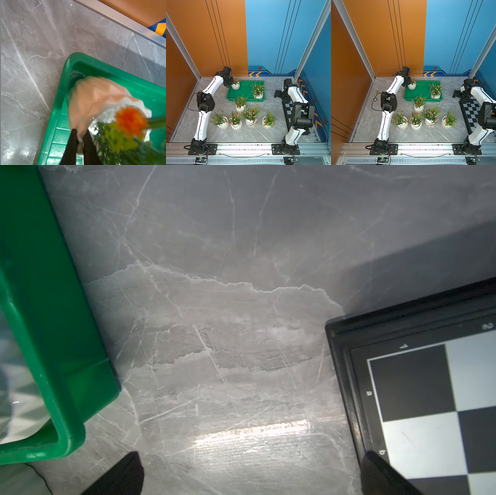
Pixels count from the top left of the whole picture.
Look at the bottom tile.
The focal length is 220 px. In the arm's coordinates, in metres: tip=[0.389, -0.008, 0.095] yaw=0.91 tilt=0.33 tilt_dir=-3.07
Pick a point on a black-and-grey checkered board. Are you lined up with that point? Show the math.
Black-and-grey checkered board: pixel (489, 401)
Where the gripper would land: (276, 383)
Offset right in the picture ~ 0.111 m
Offset up in the picture ~ 0.019 m, after correcting for the viewing angle (in raw pixels, the point is below the landing spot)
Picture right, in the arm's axes = (cos(yaw), sin(yaw)) = (cos(0.91), sin(0.91)) = (0.614, 0.790)
Picture up, in the arm's axes = (-sin(yaw), cos(yaw)) = (-0.790, 0.614)
Move = offset right * picture right + offset up * picture up = 0.111 * (0.614, 0.790) + 0.019 * (-0.790, 0.614) = (0.053, 0.099) m
Goal = tip + move = (0.389, -0.008) + (0.053, 0.099) = (0.442, 0.091) m
Length of the move = sqrt(0.053**2 + 0.099**2) = 0.112 m
Lined up (within 0.02 m)? 0.112 >= 0.02, so no
